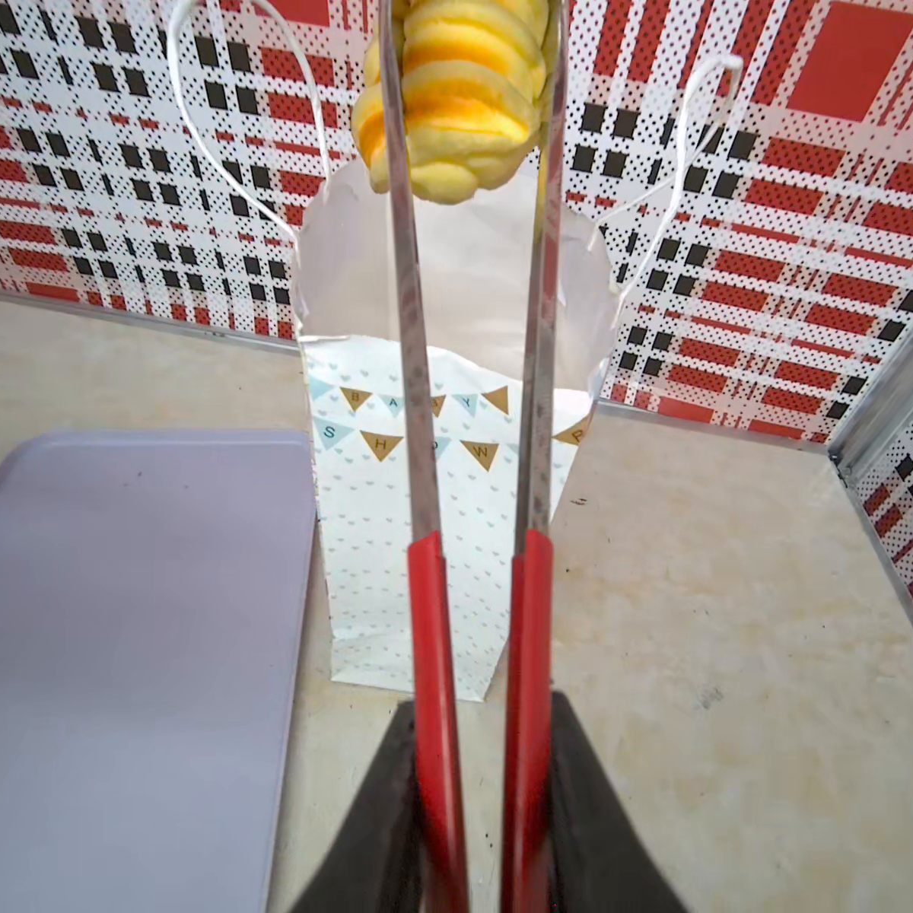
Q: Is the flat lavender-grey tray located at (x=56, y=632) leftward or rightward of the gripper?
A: left
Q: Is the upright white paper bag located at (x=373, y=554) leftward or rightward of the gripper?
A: left
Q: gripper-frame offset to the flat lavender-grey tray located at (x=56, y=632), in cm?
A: left: 29.3 centimetres / down: 18.1 centimetres / forward: 20.4 centimetres
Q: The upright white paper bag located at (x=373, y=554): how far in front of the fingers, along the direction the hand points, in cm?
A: 15.1 centimetres
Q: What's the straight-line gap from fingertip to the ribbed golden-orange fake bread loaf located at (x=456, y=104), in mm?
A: 136 millimetres
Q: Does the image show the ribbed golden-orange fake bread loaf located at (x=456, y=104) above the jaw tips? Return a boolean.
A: true
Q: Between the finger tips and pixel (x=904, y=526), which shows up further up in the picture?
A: pixel (x=904, y=526)
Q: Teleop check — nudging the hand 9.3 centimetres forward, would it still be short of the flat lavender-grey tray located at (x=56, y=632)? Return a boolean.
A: true
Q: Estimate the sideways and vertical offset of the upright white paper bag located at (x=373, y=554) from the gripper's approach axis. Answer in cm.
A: left: 5.3 centimetres / down: 7.8 centimetres
